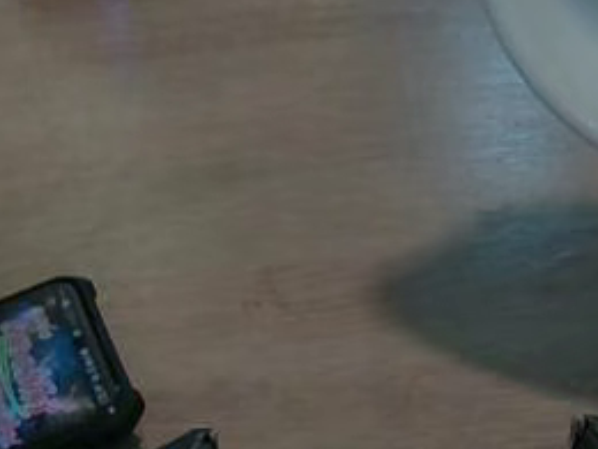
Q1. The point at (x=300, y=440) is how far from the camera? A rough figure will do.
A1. 26 centimetres or so.

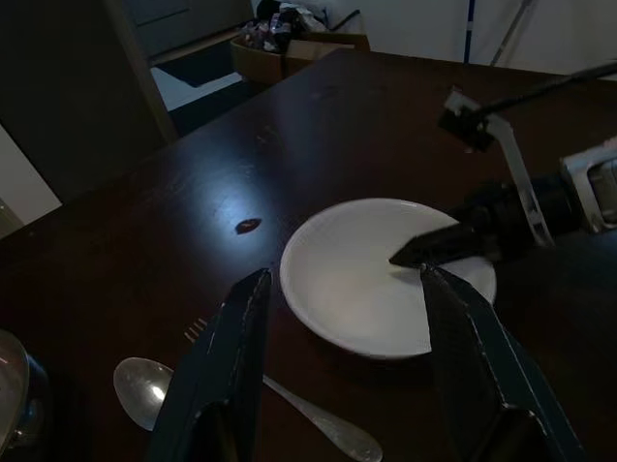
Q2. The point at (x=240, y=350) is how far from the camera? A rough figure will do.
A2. 8 centimetres or so.

